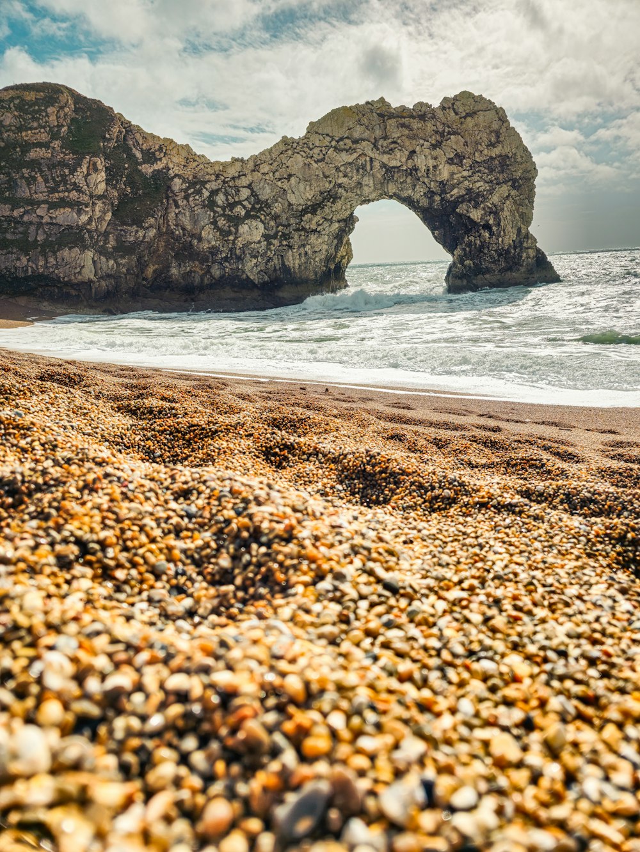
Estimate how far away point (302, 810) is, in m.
1.395
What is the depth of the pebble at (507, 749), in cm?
176.7
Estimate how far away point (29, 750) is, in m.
1.416
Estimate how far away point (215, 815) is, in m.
1.354
